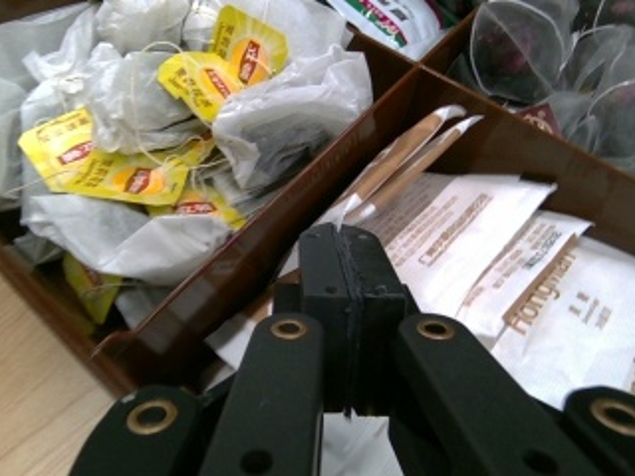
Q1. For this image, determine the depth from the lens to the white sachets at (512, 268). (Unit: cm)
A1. 12.1

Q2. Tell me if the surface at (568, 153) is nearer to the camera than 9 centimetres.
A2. nope

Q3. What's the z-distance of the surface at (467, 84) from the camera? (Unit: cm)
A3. 16.7

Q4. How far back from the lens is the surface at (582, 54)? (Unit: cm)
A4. 16.4

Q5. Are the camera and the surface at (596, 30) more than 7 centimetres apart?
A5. yep

